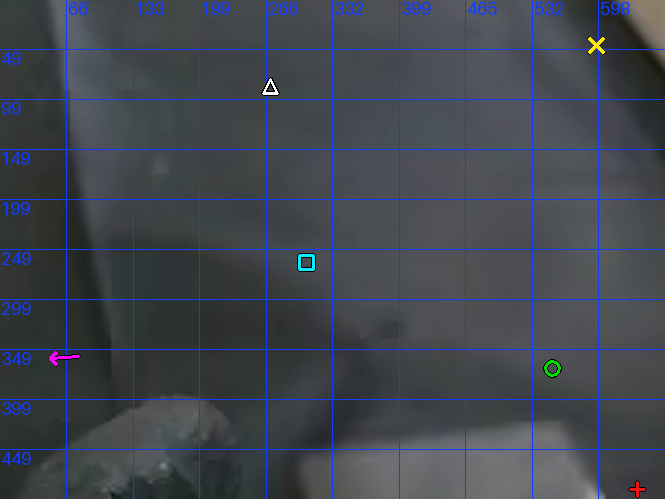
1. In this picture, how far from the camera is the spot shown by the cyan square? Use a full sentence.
The spot shown by the cyan square sits 32.9 cm from the camera.
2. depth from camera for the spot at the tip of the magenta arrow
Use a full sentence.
The range from the camera to the spot at the tip of the magenta arrow is 29.9 cm.
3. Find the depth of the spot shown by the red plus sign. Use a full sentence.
The distance from the camera to the spot shown by the red plus sign comes out to 25.5 cm.
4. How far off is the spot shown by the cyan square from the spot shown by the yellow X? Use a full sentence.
The direct distance between the spot shown by the yellow X and the spot shown by the cyan square works out to 17.5 cm.
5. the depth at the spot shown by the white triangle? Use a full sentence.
The estimated depth of the spot shown by the white triangle from the camera is 41.2 cm.
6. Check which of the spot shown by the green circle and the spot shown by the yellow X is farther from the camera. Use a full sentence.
Comparing the spot shown by the green circle with the spot shown by the yellow X, the object at greater depth is the spot shown by the yellow X.
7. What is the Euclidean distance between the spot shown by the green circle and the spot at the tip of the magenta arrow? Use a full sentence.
The real-world distance between the spot shown by the green circle and the spot at the tip of the magenta arrow is approximately 13.8 cm.
